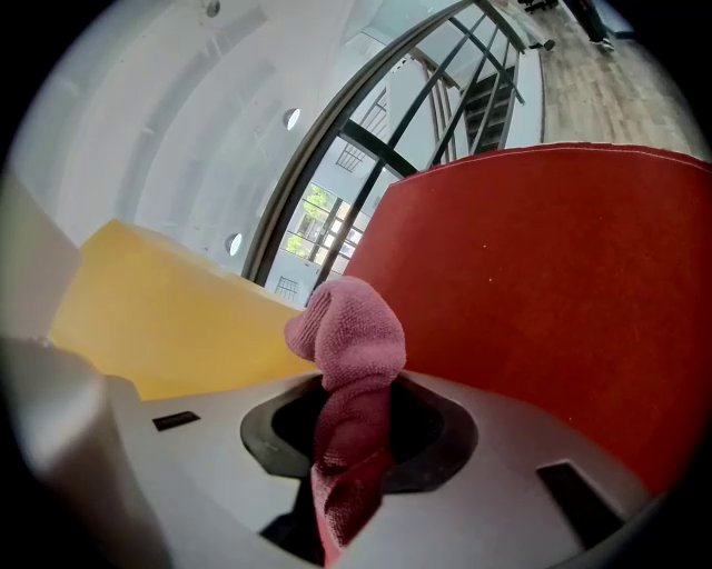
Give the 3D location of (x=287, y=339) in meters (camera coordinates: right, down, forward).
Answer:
(-0.041, 0.031, 0.089)

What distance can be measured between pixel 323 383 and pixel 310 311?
1.42 inches

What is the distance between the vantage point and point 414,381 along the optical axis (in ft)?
0.246

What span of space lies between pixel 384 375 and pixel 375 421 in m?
0.025

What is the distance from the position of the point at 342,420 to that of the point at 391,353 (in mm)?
41

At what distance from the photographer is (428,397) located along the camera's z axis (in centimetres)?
6.3

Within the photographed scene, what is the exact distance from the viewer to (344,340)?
74 millimetres

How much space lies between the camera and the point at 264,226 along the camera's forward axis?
428 mm

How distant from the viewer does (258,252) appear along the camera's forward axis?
44.4cm

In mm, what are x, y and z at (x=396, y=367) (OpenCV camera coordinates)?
(19, 41, 78)

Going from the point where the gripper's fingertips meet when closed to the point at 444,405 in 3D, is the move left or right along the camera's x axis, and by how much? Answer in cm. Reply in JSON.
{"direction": "right", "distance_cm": 4.1}

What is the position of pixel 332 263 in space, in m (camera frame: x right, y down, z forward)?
(-0.091, -0.074, 0.551)

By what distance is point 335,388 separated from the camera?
0.235 ft

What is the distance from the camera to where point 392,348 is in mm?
81

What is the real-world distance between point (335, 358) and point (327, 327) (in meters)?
0.015

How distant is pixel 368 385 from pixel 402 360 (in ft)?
0.069

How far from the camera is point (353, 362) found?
0.238 feet

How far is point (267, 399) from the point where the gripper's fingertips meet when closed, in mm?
61

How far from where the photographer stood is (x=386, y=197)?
1.195ft
